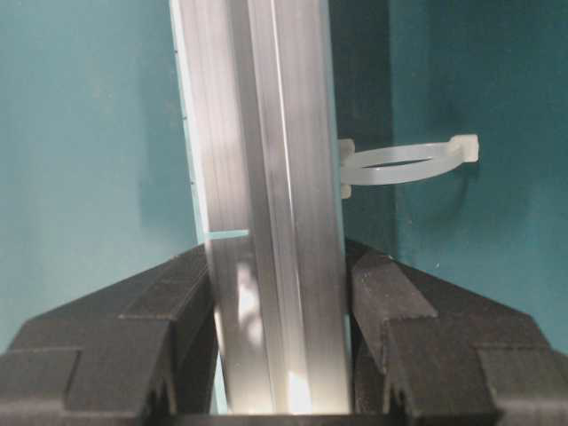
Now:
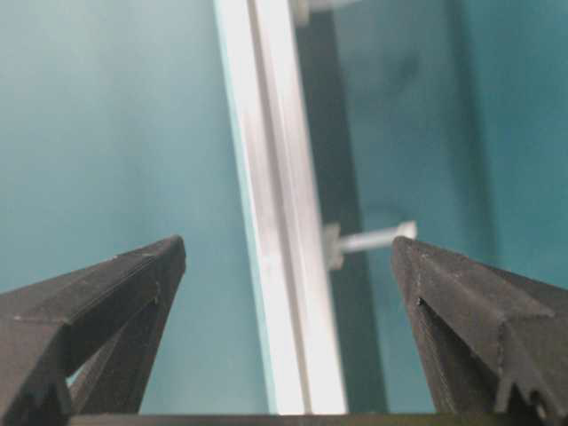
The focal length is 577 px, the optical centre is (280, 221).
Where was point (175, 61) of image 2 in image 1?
out of view
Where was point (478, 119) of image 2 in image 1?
out of view
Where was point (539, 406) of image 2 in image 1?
on the gripper
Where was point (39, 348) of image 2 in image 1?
on the gripper
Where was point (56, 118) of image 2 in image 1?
out of view
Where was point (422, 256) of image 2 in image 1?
on the gripper
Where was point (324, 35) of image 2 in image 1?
out of view
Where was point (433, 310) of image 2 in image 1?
on the gripper
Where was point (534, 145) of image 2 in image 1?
out of view
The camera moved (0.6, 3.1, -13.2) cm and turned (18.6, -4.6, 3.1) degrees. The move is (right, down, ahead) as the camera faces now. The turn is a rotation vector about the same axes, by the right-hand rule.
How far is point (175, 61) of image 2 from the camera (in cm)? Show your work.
In image 1: out of view, so can't triangulate
Depth ≈ 30.1 cm
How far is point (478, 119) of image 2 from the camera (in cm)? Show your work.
In image 1: out of view, so can't triangulate
Depth ≈ 29.2 cm
